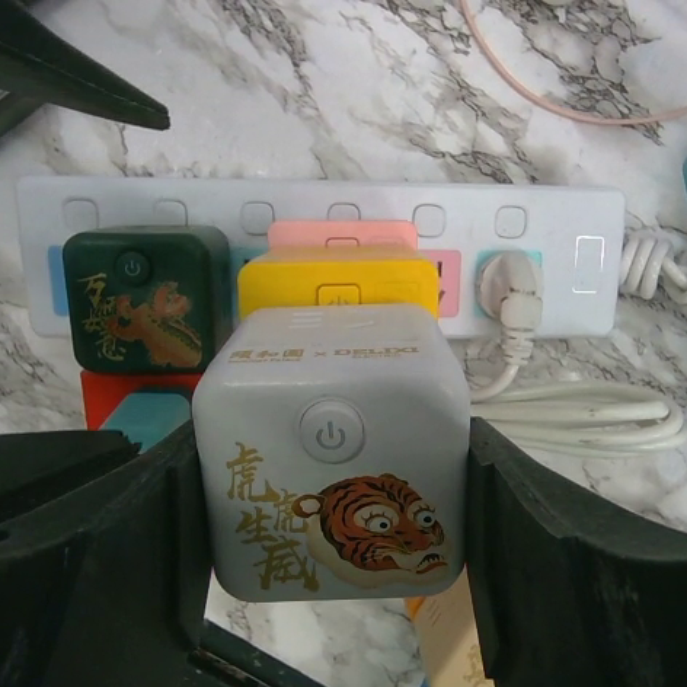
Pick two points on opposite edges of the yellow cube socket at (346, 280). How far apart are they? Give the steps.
Actual span ≈ 5.8 cm
Edge pixels: (237, 282), (437, 280)
Apparent span = √((437 - 237)² + (282 - 280)²) = 200 px
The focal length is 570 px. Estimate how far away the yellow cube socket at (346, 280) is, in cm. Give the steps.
Depth = focal length · actual span / apparent span = 570 · 5.8 / 200 = 16.5 cm
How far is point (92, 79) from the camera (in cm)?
12.4
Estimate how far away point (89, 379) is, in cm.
23.9
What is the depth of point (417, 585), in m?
0.123
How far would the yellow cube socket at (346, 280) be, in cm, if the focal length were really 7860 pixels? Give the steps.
Depth = focal length · actual span / apparent span = 7860 · 5.8 / 200 = 227.9 cm
